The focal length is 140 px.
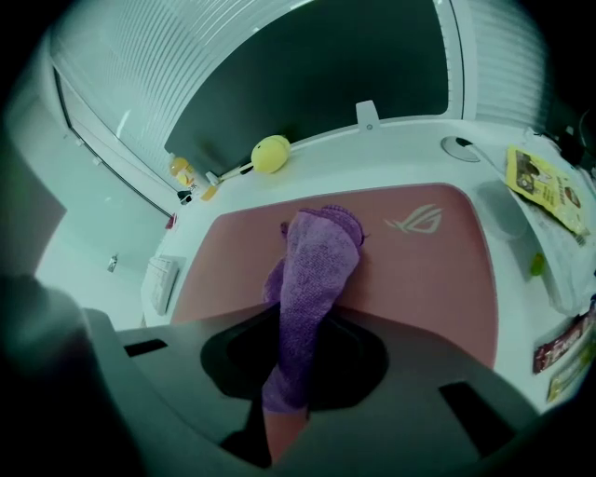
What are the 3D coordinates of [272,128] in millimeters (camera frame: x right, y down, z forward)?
(-61, -246, 273)

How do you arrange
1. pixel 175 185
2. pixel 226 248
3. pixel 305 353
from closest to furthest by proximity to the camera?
pixel 305 353
pixel 226 248
pixel 175 185

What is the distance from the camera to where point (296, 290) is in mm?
85

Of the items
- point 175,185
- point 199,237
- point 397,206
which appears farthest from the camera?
point 175,185

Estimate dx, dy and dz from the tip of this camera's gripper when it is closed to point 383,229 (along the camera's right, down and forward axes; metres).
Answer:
(0.087, -0.059, 0.017)

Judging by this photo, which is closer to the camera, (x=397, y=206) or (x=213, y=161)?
(x=397, y=206)

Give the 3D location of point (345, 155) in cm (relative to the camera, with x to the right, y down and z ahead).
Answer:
(7.8, -13.5, 21.0)

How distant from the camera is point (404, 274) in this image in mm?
96

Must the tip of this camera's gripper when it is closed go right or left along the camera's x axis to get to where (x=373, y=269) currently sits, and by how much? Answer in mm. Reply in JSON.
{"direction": "right", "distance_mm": 71}

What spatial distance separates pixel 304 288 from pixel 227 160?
46.9 centimetres

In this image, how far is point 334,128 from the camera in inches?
9.59

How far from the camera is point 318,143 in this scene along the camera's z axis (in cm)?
27.4

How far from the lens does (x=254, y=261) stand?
7.09 inches

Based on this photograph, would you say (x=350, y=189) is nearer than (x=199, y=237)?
Yes

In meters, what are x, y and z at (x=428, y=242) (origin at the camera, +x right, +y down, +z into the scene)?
(0.112, 0.006, 0.097)

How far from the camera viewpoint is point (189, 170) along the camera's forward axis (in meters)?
0.354

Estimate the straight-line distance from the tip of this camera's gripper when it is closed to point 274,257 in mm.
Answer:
71

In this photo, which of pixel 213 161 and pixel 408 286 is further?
pixel 213 161

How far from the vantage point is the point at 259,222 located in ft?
0.720

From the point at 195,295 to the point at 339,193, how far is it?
28.9cm

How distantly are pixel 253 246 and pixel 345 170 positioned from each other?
0.573 feet

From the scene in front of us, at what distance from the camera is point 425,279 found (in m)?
0.086

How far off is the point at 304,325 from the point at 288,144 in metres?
0.299

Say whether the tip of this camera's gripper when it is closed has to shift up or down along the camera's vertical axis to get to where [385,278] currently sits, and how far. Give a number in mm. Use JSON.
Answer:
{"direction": "up", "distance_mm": 19}

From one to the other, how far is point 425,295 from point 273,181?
28.8 centimetres

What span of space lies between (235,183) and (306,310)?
0.415 meters

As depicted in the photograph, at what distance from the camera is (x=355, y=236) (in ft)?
0.326
